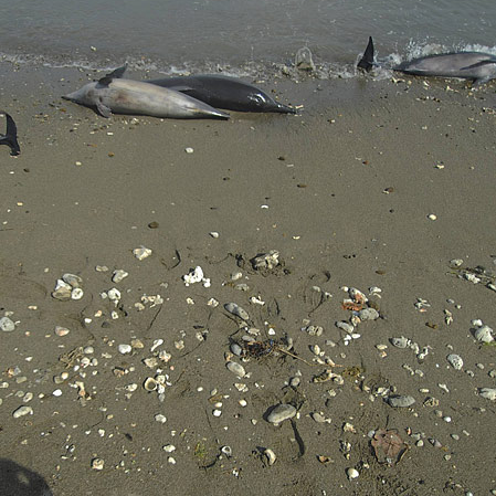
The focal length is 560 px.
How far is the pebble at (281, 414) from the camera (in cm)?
383.0
